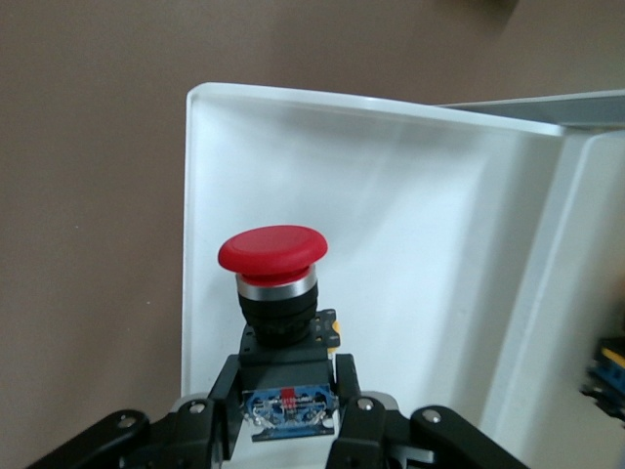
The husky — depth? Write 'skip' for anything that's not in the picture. skip
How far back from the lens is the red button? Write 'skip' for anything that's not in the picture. 13.0 centimeters
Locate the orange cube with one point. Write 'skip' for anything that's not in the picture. skip
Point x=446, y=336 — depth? 27.3 centimeters
